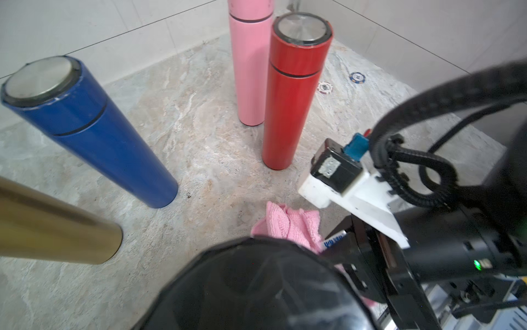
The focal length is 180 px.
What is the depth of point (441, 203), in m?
0.14
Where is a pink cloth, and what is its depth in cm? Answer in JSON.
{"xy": [288, 223], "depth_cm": 21.6}
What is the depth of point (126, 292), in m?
0.27
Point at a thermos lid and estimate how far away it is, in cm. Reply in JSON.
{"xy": [302, 29], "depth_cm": 18.3}
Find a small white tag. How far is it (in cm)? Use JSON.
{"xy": [326, 244], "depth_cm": 19.5}
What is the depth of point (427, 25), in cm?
43.6
